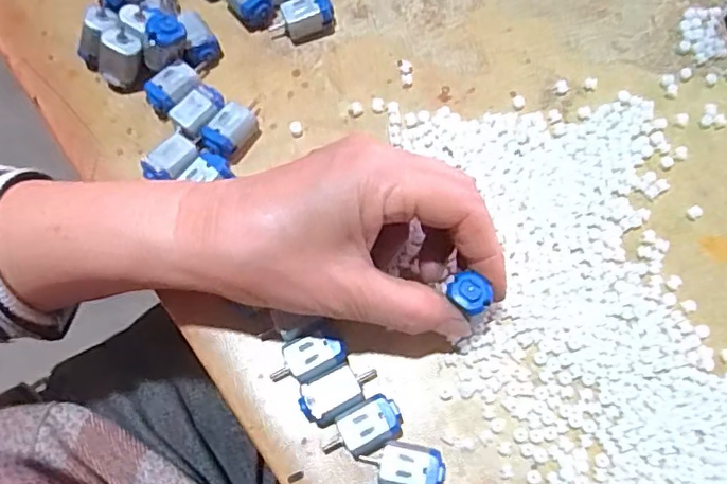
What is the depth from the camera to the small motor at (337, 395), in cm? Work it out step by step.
Opposite edges: (300, 410), (376, 372)
Physical size parallel to the image plane ≈ 3.8 cm
Apparent size = √((376 − 300)² + (410 − 372)²) = 85 px
Focal length ≈ 600 px
Distance = focal length × physical size ÷ apparent size = 600 × 3.8 ÷ 85 = 26.8 cm
